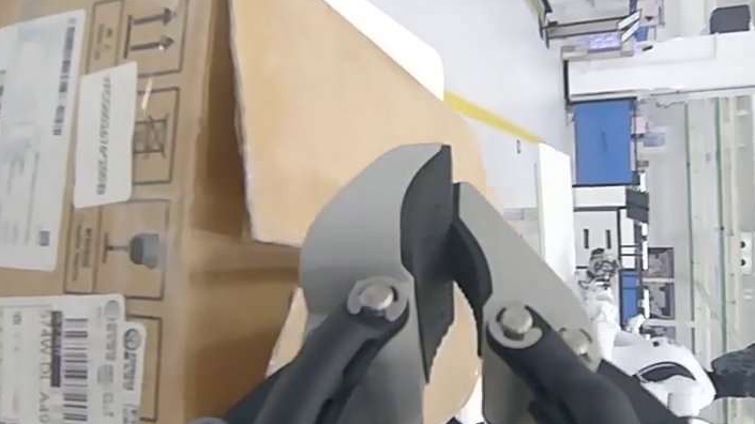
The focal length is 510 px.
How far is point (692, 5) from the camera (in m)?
5.85
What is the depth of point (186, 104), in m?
0.17
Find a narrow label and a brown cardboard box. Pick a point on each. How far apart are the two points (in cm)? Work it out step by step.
Narrow label: at (104, 156), depth ≈ 17.8 cm
Brown cardboard box: at (266, 102), depth ≈ 17.5 cm
Gap across the image ≈ 6.3 cm
Depth gap = 17.8 - 17.5 = 0.3 cm
Total distance = √(gap across the image² + depth gap²) = √(6.3² + 0.3²) = 6.3 cm
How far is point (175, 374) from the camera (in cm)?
15.7
